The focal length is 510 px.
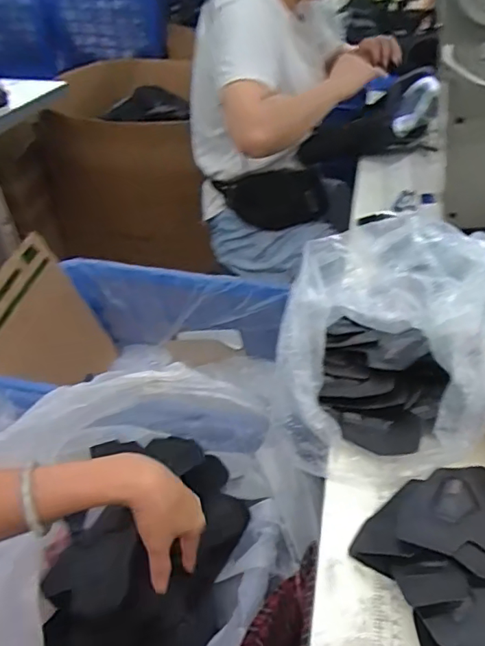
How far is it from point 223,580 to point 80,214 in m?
1.69

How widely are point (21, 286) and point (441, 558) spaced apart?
37.38 inches

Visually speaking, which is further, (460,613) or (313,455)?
(313,455)

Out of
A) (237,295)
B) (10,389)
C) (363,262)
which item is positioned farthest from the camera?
(237,295)

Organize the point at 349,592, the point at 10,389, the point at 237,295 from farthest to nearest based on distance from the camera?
the point at 237,295 → the point at 10,389 → the point at 349,592

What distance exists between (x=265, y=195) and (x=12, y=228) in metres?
0.94

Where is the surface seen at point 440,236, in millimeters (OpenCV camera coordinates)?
(198, -84, 499)

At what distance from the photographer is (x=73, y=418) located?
679mm

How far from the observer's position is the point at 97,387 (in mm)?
669

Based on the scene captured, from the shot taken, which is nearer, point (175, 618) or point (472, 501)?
point (472, 501)

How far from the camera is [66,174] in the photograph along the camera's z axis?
1.92m

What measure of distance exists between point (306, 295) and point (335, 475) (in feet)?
0.65

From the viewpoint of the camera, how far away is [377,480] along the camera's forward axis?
1.543ft

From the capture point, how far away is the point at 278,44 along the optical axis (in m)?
1.30

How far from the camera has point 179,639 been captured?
23.16 inches

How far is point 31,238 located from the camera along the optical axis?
1.15 m

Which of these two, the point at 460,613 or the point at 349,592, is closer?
the point at 460,613

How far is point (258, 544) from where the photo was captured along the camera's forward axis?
61.4 cm

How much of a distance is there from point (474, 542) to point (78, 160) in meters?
1.81

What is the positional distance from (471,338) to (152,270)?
870 mm

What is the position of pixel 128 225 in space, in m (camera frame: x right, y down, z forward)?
(-0.420, -0.356, 2.049)

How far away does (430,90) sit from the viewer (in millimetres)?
1211

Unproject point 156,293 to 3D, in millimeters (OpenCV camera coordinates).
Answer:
(-194, -60, 1235)
